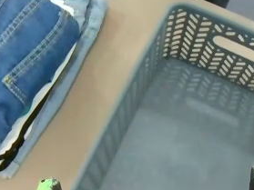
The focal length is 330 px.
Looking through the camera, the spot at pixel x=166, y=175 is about 17.2 inches away.
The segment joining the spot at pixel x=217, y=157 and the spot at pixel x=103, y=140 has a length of 7.4 inches.
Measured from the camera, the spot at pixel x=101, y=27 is 21.1 inches away.
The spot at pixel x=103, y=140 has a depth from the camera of 13.4 inches.
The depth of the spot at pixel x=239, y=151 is 17.7 inches.
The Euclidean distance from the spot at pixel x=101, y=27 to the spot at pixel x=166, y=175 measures 10.1 inches.
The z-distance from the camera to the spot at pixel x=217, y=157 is 17.6 inches.
